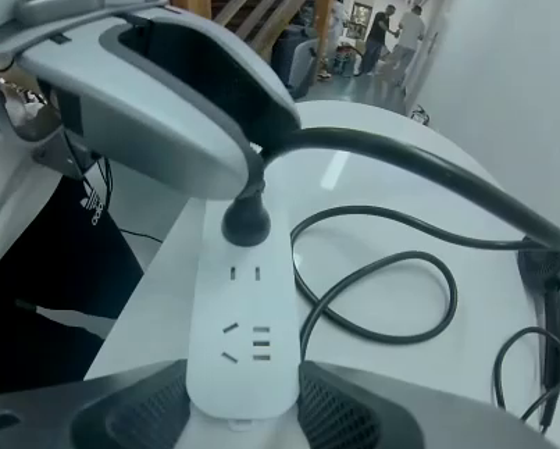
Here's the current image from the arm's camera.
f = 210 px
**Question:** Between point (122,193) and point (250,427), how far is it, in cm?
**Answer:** 138.5 cm.

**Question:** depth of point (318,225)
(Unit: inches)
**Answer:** 6.7 in.

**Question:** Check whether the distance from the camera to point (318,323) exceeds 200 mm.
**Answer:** No.

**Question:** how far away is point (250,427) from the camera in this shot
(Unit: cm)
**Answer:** 7.4 cm.

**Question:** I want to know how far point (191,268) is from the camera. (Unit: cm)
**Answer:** 12.2 cm.

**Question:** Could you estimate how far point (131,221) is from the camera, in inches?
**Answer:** 38.2 in.

